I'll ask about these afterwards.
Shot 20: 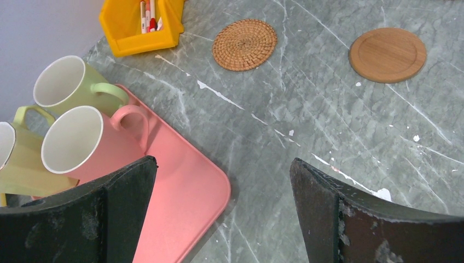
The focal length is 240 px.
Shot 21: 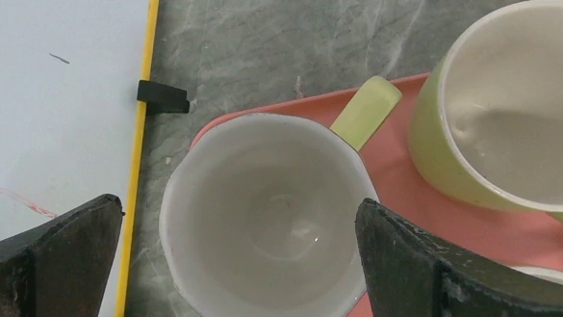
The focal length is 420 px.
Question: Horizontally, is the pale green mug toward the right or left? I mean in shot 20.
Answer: Left

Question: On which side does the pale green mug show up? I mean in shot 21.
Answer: Right

